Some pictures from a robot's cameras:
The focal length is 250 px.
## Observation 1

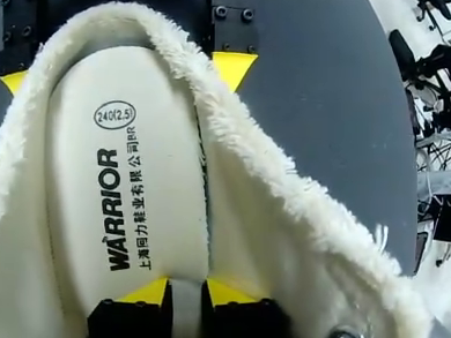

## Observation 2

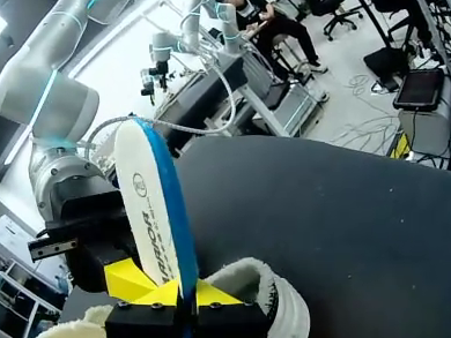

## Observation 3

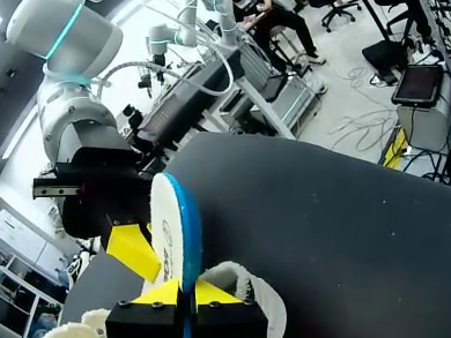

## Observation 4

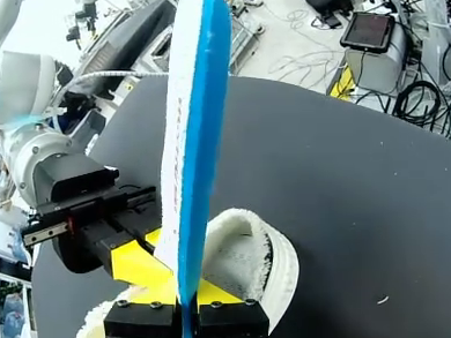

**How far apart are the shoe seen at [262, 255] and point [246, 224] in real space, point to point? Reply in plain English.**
My estimate is 0.019m.

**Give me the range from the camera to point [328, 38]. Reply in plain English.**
It's roughly 1.345m from the lens.

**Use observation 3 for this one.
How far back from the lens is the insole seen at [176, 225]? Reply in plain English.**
Looks like 0.115m.

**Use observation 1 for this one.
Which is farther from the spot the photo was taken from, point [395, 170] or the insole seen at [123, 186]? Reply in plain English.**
My answer is point [395, 170].

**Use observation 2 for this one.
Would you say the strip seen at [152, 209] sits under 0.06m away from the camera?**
No.

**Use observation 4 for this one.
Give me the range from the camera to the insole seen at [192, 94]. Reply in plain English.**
Roughly 0.067m.

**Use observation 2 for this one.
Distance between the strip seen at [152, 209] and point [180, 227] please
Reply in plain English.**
approx 0.019m

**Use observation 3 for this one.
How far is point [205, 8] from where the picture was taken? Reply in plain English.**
1.451m.

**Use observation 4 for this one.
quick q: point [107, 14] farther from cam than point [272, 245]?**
Yes.

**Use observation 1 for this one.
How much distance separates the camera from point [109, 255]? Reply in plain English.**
Roughly 0.085m.

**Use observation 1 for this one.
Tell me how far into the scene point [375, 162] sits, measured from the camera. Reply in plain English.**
Somewhere near 0.156m.

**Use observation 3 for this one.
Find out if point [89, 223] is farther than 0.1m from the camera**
Yes.

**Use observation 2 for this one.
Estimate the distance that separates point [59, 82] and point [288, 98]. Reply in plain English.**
I'd say 1.611m.

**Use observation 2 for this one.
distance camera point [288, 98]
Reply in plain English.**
Point [288, 98] sits about 1.676m away.

